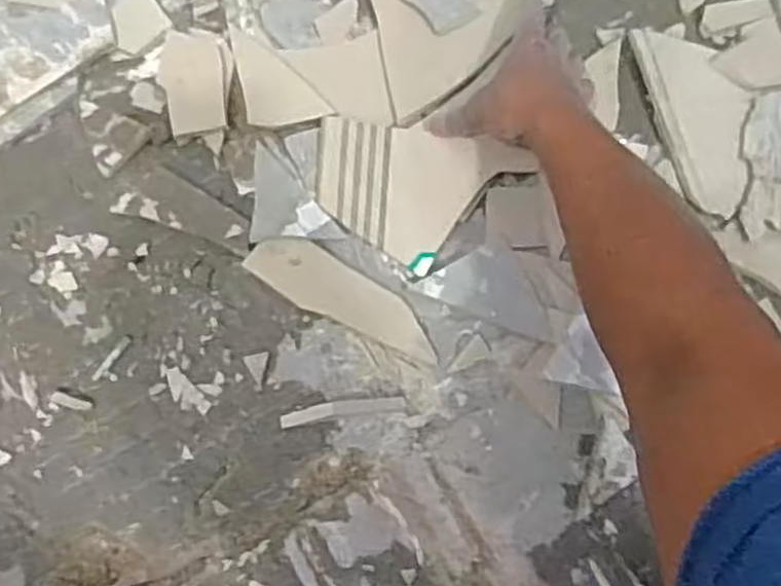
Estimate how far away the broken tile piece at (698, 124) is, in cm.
70.5
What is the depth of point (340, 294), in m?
0.68
